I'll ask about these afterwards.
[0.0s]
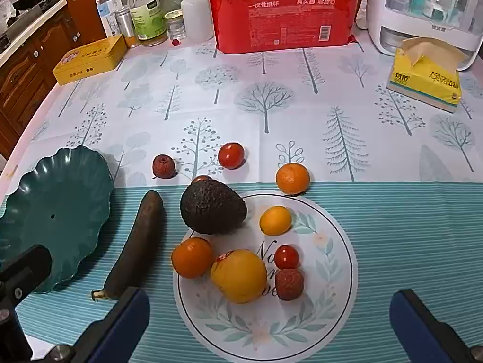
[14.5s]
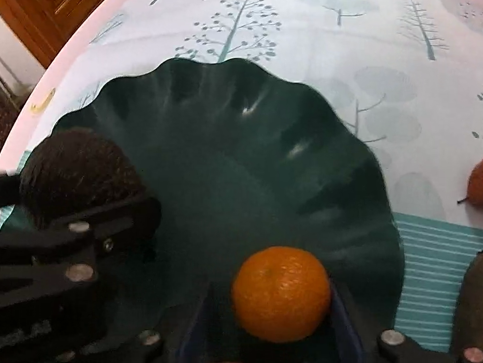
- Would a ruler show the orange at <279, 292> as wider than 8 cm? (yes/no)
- no
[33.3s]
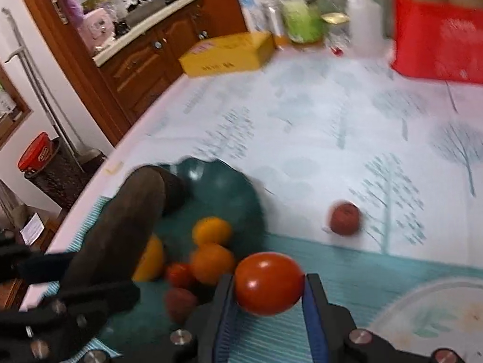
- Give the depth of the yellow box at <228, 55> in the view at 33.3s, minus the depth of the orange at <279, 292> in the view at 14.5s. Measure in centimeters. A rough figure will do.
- 40 cm
